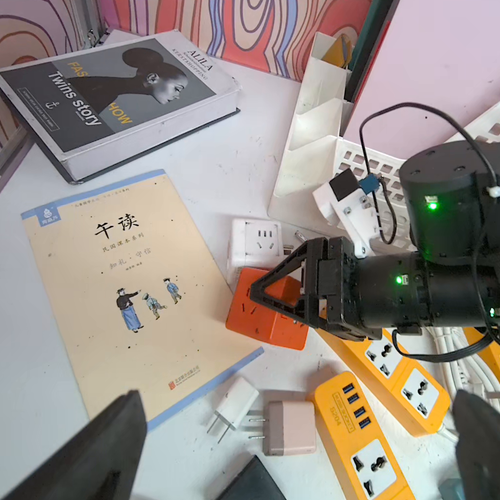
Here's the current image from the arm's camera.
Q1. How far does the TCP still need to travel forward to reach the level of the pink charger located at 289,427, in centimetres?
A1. ~13.0 cm

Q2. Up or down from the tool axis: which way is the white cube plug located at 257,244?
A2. down

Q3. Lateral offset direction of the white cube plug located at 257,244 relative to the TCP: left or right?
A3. left

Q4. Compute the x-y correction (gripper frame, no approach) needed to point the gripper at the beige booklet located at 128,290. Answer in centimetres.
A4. 17.7 cm to the left / 12.6 cm down

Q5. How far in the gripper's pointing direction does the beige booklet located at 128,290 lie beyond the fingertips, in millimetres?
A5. ~222 mm

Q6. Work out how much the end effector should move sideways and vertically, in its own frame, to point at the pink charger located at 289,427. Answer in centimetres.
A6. 0.5 cm to the left / 20.2 cm down

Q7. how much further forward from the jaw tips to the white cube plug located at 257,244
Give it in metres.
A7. ~0.249 m

